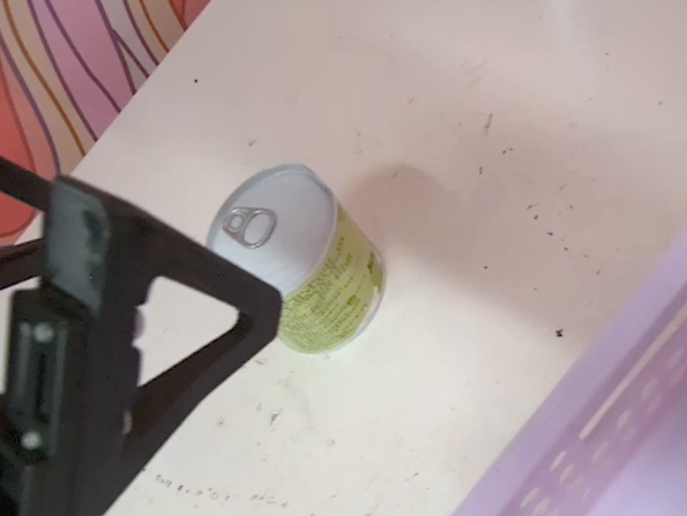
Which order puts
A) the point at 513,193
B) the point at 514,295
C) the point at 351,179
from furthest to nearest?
the point at 351,179
the point at 513,193
the point at 514,295

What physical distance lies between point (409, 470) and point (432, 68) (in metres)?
0.25

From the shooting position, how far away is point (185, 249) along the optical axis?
0.15 m

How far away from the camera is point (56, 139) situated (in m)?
0.59

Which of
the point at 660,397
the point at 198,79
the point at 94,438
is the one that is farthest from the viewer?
the point at 198,79

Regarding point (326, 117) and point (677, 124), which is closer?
point (677, 124)

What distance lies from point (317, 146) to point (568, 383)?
0.899ft

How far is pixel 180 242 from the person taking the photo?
151 millimetres

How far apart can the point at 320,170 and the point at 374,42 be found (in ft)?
0.33

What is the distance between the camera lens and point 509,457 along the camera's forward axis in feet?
0.64

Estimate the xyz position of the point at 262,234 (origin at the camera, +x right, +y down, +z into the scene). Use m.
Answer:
(-0.039, -0.010, 0.328)

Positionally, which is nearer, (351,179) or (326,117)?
(351,179)

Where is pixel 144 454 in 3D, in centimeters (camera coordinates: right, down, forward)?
(-4.7, 4.5, 15.6)

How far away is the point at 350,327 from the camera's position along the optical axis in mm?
341

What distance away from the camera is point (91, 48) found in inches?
23.05

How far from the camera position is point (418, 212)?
1.209ft

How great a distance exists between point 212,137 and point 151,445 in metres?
0.36

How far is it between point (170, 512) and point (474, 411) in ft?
0.58

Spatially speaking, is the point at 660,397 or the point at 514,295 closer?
the point at 660,397

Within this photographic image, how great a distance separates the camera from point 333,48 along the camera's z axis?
1.558ft

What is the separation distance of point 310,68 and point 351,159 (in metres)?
0.10

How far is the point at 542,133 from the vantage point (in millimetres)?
354

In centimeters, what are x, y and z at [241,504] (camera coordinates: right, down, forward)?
(-5.3, 12.2, 32.9)
